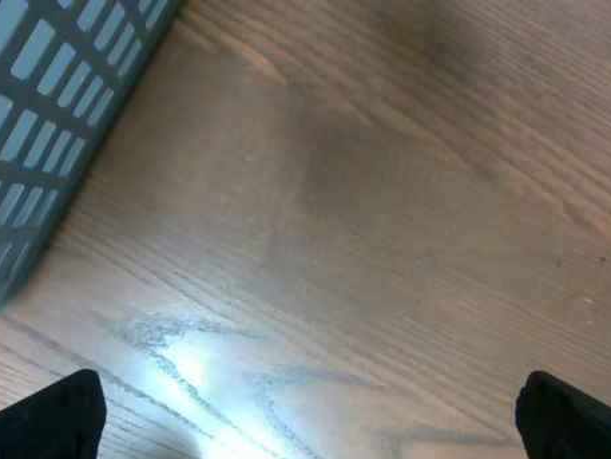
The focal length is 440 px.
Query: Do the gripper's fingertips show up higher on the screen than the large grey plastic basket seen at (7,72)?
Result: nope
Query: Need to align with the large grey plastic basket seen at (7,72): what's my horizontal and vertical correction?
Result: left 4.9 inches / up 2.2 inches
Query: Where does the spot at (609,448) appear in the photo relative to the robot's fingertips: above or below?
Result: below
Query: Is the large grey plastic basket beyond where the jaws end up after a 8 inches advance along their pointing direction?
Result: nope
